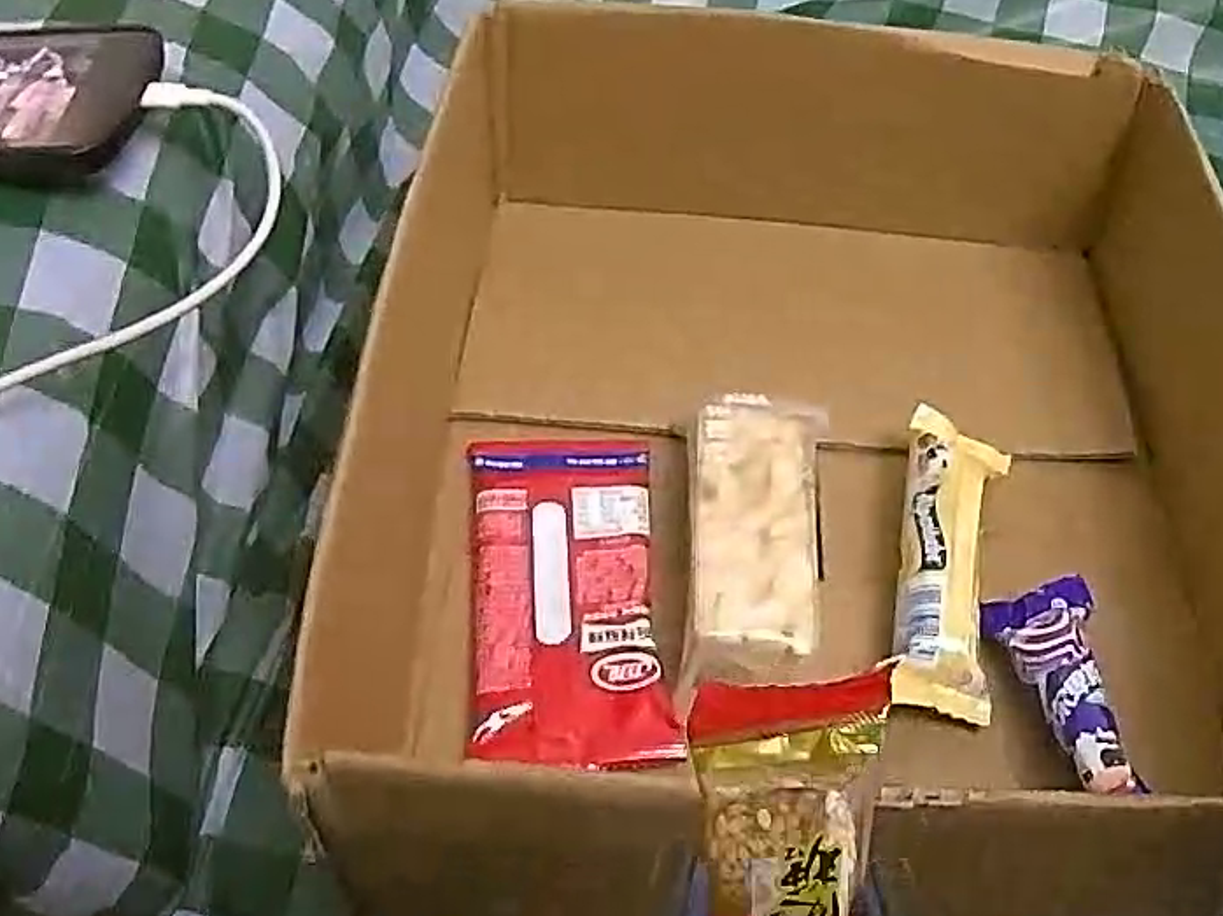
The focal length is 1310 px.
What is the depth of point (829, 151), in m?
0.52
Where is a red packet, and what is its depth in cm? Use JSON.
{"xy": [561, 620], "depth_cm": 39.5}
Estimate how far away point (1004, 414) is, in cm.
48.8
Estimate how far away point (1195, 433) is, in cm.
44.3
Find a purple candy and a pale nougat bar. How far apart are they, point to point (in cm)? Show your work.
Purple candy: pixel (1066, 676), depth ≈ 38.6 cm
Pale nougat bar: pixel (759, 524), depth ≈ 41.0 cm
Offset in the image plane ≈ 10.4 cm
Depth offset = 41.0 - 38.6 = 2.4 cm
Distance = sqrt(offset in the image plane^2 + depth offset^2) = sqrt(10.4^2 + 2.4^2) = 10.7 cm
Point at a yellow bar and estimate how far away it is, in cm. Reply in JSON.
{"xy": [943, 563], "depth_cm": 40.9}
